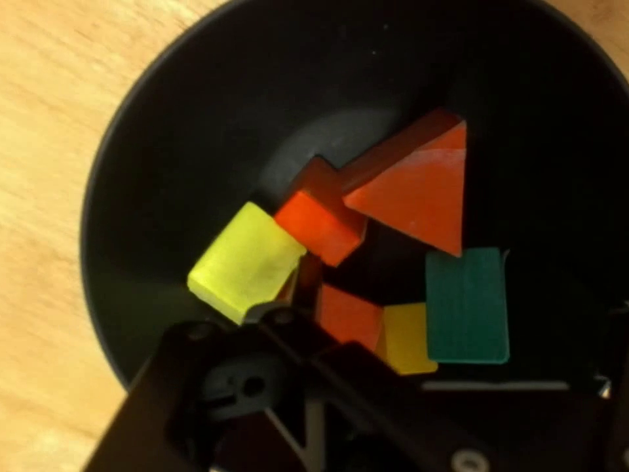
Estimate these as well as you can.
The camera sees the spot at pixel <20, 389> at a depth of 231mm.
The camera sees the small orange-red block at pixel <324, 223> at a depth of 163mm.
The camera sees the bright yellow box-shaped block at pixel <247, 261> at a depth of 169mm.
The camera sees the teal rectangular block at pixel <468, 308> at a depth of 161mm.
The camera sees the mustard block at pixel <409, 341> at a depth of 187mm.
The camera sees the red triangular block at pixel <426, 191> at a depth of 154mm.
